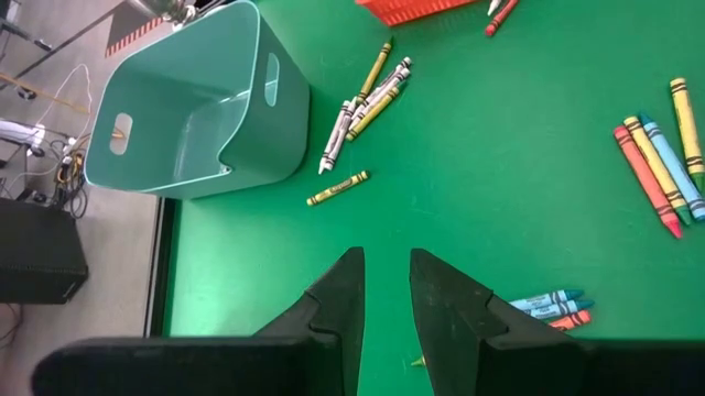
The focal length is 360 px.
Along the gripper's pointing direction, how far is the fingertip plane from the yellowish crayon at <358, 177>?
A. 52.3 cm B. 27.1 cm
B
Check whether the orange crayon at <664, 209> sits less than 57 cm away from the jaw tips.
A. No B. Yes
B
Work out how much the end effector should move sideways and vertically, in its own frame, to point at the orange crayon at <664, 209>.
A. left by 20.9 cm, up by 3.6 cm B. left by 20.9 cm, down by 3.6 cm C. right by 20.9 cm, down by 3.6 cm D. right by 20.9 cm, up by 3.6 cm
C
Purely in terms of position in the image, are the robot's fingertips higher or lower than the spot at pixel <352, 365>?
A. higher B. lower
A
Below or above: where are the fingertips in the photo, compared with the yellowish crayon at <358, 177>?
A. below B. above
A
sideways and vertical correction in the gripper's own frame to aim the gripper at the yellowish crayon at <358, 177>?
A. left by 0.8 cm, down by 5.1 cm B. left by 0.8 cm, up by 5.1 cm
A
